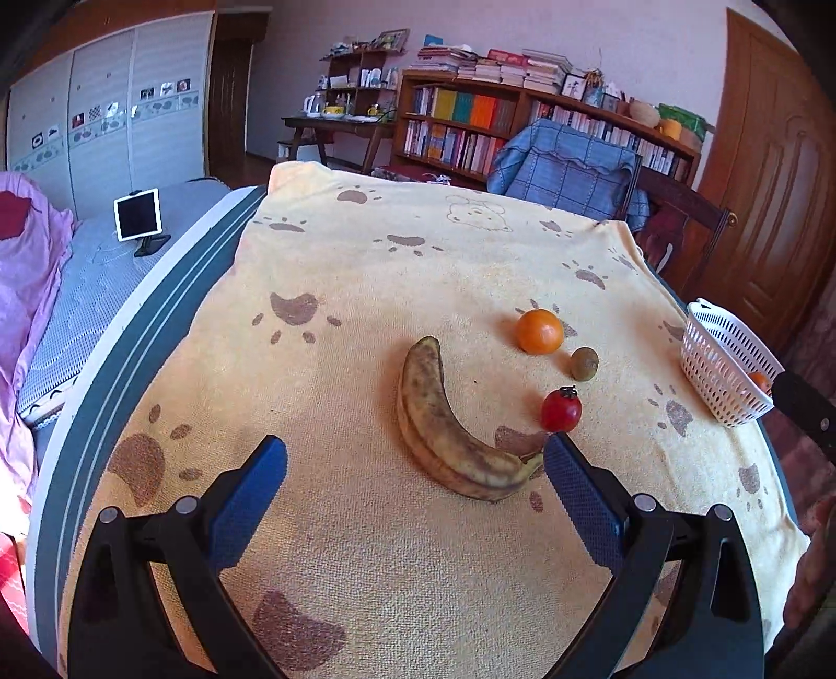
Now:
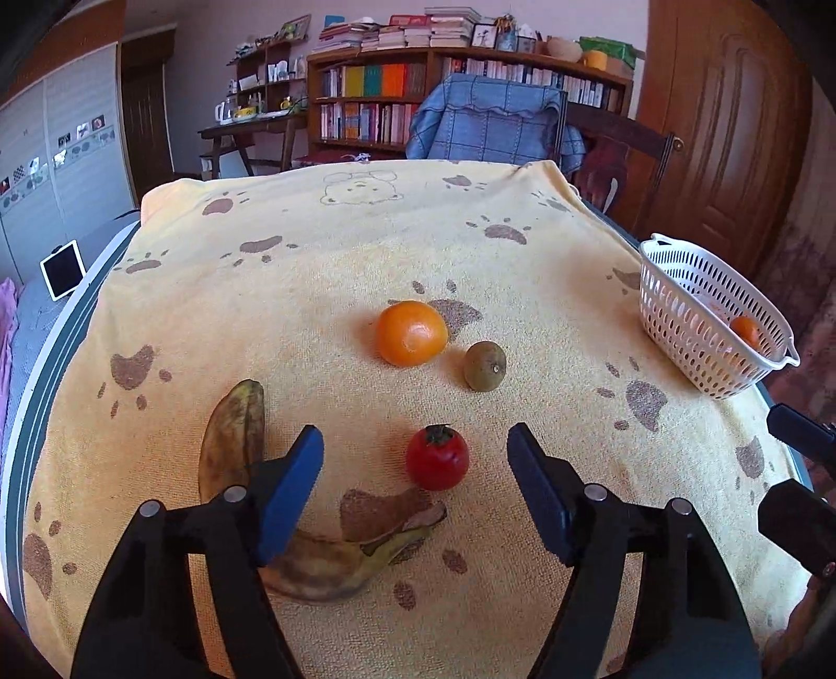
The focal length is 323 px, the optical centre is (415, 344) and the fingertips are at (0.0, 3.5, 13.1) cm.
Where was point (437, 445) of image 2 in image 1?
[569, 398]
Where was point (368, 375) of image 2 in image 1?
[508, 355]
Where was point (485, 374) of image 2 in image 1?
[587, 368]
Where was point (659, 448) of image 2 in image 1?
[685, 448]
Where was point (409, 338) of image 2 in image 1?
[544, 333]
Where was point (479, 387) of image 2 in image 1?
[579, 377]
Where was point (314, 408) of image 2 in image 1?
[472, 368]
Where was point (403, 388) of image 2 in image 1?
[531, 368]
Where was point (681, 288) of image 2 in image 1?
[712, 337]
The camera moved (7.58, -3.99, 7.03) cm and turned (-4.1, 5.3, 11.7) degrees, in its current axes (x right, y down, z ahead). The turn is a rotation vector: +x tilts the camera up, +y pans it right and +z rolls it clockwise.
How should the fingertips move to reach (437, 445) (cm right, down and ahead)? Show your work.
Same point in image 1: (569, 398)
Lens distortion: too large to triangulate
Depth by eye ~ 13.0 cm
Right of the camera = (x - centre x) * depth / focal length = (437 - 415) * 13.0 / 323 = 0.9 cm
Down from the camera = (y - centre y) * depth / focal length = (445 - 344) * 13.0 / 323 = 4.1 cm
Offset = (right, down, depth) - fingertips = (0.9, 4.1, 13.0) - (0.0, 3.5, 13.1) = (0.9, 0.6, -0.1) cm
Between the fingers? yes
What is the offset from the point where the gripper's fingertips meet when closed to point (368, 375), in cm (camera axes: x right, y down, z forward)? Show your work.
Same point in image 1: (508, 355)
Lens distortion: small
Corrected for the turn = (508, 355) rotated by (4.1, -5.3, -11.7) degrees = (475, 316)
Shift in x = 475 - 368 = 107 px
Pixels from centre = 475 - 415 = 60 px
Depth = (focal length * move right - pixels from centre * move ahead) / shift = (323 * 7.58 - 60 * 7.03) / 107 = (2448.34 - 421.8) / 107 = 2026.54 / 107 = 18.9 cm
Right of the camera = (x - centre x) * depth / focal length = (368 - 415) * 18.9 / 323 = -2.8 cm
Down from the camera = (y - centre y) * depth / focal length = (375 - 344) * 18.9 / 323 = 1.8 cm
Offset = (right, down, depth) - fingertips = (-2.8, 1.8, 18.9) - (0.0, 3.5, 13.1) = (-2.8, -1.7, 5.8) cm
Between the fingers? no
